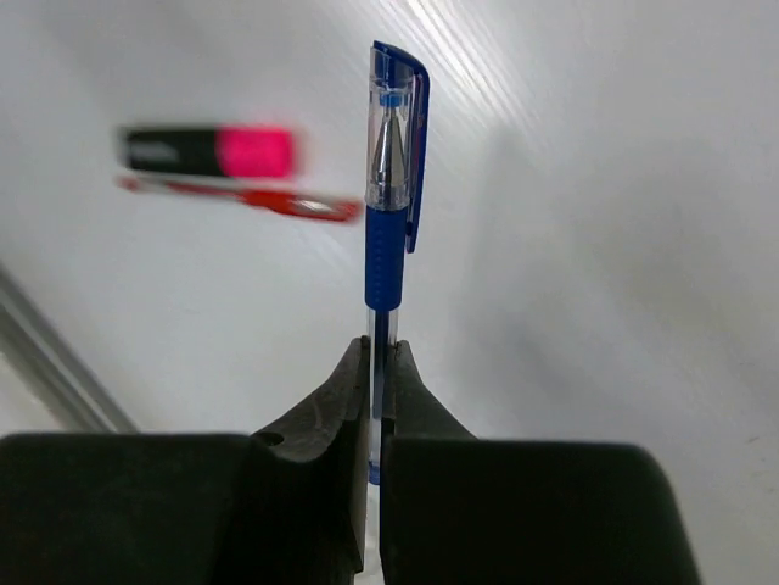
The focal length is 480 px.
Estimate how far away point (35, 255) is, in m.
0.32
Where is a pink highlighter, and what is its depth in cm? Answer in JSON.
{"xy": [207, 151], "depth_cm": 24.7}
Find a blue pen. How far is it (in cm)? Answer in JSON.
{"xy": [398, 76], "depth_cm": 9.6}
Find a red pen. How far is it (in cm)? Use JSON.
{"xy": [293, 204], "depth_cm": 25.1}
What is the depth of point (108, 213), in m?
0.30
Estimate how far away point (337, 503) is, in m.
0.06
